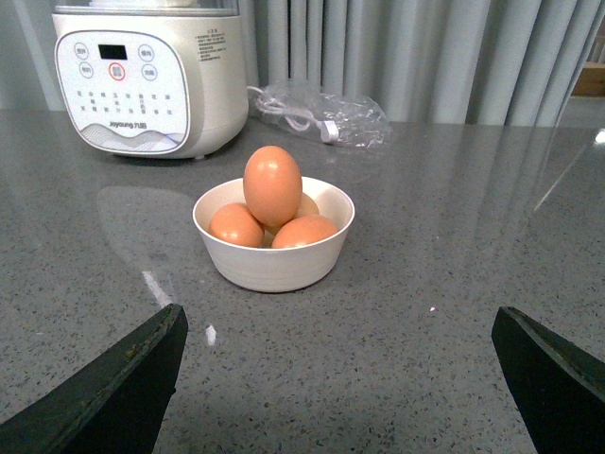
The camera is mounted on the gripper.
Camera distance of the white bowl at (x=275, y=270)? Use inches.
9.6
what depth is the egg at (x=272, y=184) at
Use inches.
10.2
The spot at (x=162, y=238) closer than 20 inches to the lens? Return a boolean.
True
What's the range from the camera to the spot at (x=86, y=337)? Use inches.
9.0
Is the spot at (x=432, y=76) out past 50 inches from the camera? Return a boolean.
False
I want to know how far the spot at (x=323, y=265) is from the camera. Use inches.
10.1
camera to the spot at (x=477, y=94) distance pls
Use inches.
26.6
